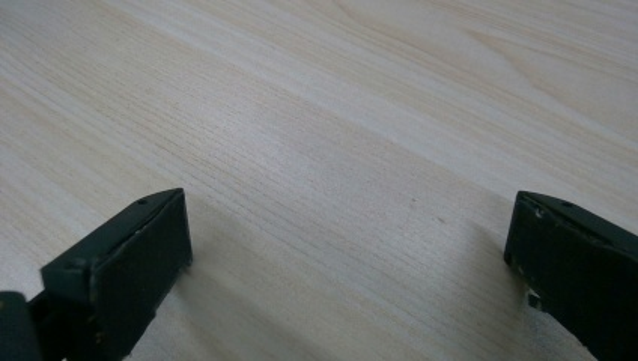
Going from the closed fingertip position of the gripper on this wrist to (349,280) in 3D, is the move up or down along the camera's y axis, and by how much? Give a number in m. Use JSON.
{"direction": "down", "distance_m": 0.030}

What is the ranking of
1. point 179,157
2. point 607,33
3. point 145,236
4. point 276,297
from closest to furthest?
1. point 145,236
2. point 276,297
3. point 179,157
4. point 607,33

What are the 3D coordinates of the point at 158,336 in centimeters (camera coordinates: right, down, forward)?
(-4.9, 4.8, 10.0)

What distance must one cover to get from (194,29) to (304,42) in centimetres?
5.9

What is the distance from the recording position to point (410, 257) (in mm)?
121

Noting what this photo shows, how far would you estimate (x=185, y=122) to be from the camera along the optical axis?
14.6 cm

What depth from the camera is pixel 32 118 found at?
14.9 centimetres

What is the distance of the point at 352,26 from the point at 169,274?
0.146 m

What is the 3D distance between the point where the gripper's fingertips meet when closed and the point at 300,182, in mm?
27

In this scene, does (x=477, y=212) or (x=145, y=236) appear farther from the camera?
(x=477, y=212)

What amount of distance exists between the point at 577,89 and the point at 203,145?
171 millimetres

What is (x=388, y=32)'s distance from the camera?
0.167 meters

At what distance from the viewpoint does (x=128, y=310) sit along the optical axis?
67 mm

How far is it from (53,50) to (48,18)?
0.025 metres

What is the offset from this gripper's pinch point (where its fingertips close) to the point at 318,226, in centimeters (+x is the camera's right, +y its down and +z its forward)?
(-0.9, 1.1, 1.4)

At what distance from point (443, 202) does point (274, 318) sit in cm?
7.7

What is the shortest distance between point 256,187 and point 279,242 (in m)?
0.025

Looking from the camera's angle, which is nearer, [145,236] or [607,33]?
[145,236]

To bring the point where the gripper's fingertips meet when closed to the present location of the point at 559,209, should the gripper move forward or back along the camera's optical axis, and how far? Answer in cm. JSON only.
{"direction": "back", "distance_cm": 3.6}

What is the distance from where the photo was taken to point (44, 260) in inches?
4.86

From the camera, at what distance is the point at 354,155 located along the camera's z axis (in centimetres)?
13.8

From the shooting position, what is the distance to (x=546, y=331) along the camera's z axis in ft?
0.362

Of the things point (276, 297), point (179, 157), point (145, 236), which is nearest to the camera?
point (145, 236)

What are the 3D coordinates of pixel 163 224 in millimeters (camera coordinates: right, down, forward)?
(-38, 11, 79)

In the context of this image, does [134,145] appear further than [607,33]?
No

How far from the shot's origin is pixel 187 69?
0.159m

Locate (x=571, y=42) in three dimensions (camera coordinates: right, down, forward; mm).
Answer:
(126, -68, 161)
